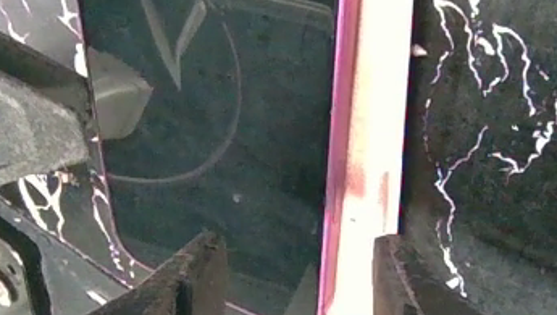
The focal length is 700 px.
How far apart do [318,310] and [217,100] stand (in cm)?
6.1

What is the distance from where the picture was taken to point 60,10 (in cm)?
22.0

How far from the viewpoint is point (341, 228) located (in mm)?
171

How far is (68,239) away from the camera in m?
0.287

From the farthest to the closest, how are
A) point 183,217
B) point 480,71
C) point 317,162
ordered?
point 183,217, point 317,162, point 480,71

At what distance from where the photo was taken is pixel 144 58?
201 mm

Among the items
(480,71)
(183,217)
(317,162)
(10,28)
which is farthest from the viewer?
(10,28)

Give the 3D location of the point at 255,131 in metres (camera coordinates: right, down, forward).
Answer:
(-0.005, -0.006, 0.178)

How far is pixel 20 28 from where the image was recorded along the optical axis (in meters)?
0.239

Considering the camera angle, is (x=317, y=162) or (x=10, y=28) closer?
(x=317, y=162)

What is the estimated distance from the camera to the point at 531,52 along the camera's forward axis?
0.129 meters

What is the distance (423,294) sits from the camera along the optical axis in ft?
0.335

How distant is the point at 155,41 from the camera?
0.640ft

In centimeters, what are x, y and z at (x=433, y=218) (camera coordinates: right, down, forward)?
(3.6, 1.4, 16.2)

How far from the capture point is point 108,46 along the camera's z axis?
210 millimetres

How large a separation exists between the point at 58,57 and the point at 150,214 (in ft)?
0.193

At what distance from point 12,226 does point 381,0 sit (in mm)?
239

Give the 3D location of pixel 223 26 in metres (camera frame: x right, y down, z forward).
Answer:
(-0.013, -0.032, 0.175)

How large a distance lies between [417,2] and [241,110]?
5.8 cm

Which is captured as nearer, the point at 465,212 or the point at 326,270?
the point at 465,212

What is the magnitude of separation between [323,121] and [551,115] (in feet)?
0.171

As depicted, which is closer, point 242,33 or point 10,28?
point 242,33

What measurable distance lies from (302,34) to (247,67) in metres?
0.021
